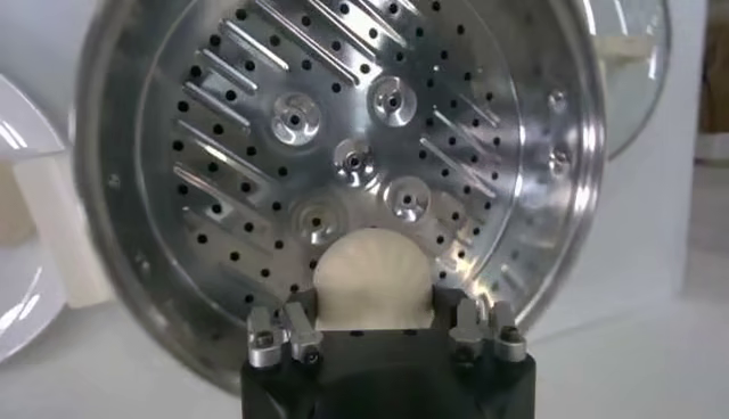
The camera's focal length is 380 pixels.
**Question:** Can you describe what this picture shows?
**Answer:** A black gripper with metal fittings is over a shiny, round metal pan full of small holes, with a pale rounded item between its jaws and other round items partly visible on a white surface.

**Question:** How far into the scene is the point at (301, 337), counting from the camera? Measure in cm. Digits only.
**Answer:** 15.1

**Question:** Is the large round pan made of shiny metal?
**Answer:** Yes, the large round pan is shiny metal.

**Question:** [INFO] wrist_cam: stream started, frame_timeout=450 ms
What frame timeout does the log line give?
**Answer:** 450 ms

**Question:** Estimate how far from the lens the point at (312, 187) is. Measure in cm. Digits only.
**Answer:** 26.5

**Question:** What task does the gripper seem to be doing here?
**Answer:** Handling a pale rounded item at a steamer basket

